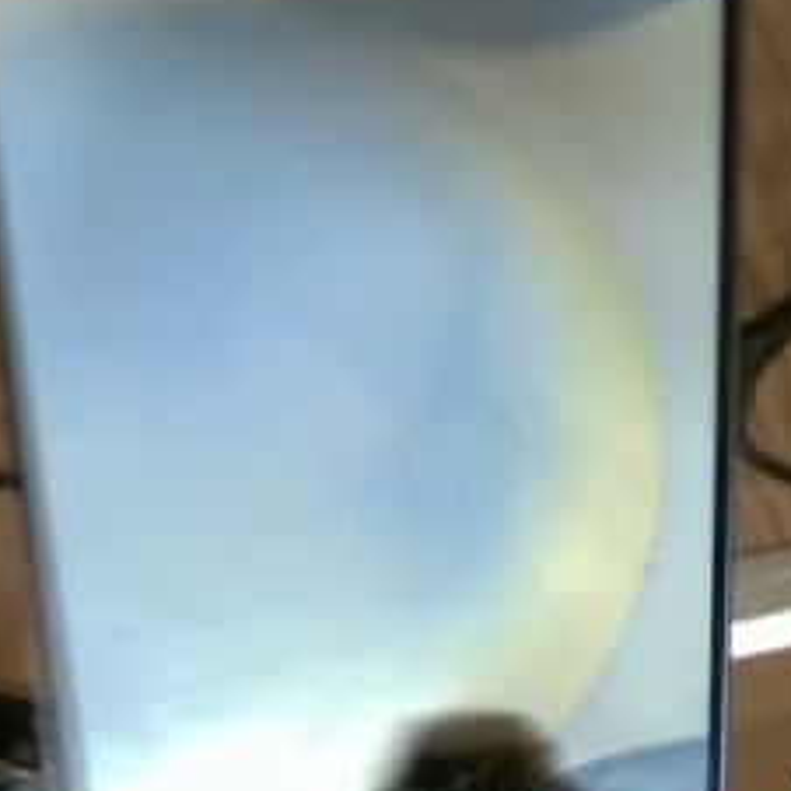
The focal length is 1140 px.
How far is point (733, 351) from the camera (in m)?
0.115
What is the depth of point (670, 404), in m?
0.114
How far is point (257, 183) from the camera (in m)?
0.107
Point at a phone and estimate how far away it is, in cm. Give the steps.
Position in the image: (351, 43)
Edges: (12, 379), (729, 379)
Span in the image = 729 − 12 = 717 px
Physical span ≈ 7.1 cm
Depth = focal length × physical span / span in the image = 1140 × 7.1 / 717 = 11.3 cm
